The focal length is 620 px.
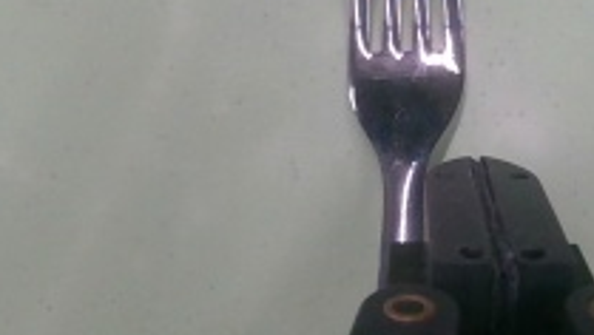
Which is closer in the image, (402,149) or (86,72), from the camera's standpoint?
(402,149)

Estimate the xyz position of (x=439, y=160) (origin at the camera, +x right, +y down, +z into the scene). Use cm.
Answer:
(2.8, -0.1, 12.1)

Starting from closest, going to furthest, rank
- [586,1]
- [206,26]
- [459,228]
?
[459,228]
[586,1]
[206,26]

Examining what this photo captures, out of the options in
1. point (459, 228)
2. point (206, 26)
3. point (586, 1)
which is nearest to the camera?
point (459, 228)

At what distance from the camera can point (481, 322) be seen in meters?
0.07

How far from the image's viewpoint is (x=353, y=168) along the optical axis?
127 millimetres

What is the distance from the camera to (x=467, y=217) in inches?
3.18

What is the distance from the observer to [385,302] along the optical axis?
0.228ft

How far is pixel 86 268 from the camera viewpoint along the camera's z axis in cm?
13.6

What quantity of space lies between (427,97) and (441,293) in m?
0.07

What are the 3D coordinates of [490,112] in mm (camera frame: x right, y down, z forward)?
(40, -11, 122)

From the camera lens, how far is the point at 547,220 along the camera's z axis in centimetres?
7.8

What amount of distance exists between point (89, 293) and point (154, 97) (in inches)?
1.69

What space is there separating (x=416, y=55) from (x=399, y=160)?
2.4cm

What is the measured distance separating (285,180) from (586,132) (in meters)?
0.06

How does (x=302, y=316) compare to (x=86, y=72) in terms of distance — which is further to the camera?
(x=86, y=72)

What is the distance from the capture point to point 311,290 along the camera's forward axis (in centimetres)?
12.3

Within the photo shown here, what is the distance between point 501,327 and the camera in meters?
0.07

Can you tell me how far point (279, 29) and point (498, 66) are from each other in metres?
0.05

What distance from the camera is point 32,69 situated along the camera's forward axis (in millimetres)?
151

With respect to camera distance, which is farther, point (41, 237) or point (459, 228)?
point (41, 237)

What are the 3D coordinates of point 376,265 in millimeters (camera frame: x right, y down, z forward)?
(16, 19, 121)

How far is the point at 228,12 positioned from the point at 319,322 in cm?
7.1
